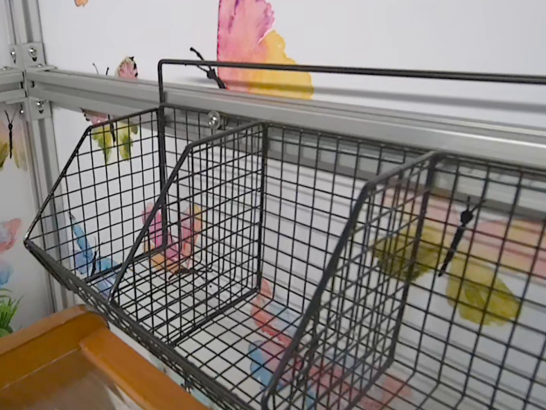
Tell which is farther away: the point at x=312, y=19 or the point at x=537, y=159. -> The point at x=312, y=19 lies farther out.
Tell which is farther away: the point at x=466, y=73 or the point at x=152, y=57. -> The point at x=152, y=57 lies farther out.
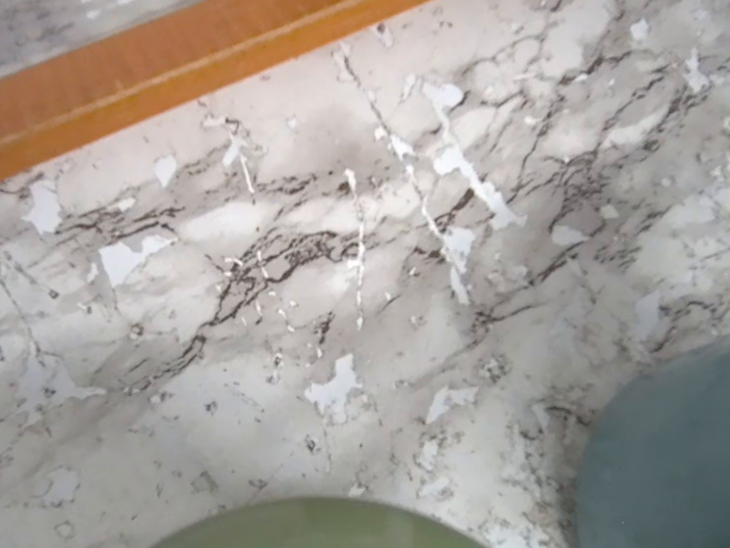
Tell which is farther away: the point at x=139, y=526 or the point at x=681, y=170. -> The point at x=681, y=170 lies farther out.
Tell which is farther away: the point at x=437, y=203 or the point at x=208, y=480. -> The point at x=437, y=203 lies farther out.
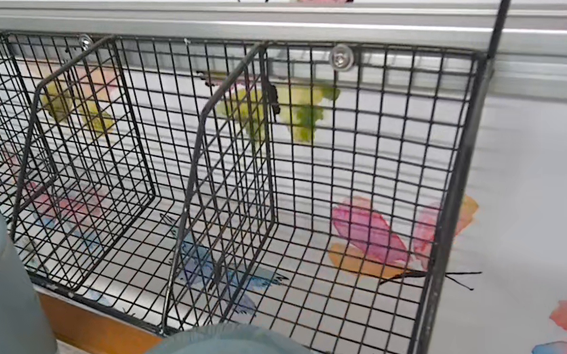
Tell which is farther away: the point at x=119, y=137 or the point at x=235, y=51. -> The point at x=119, y=137 lies farther out.
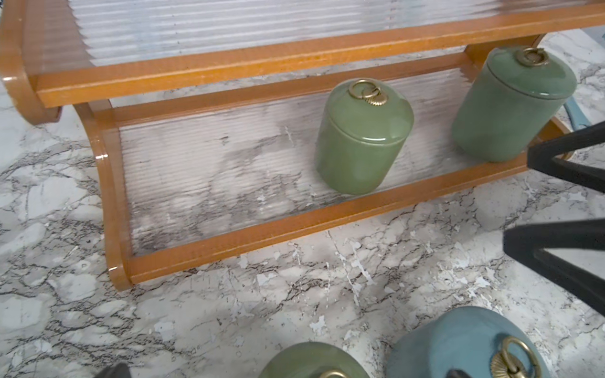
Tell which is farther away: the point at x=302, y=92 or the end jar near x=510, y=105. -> The point at x=302, y=92 lies farther out.
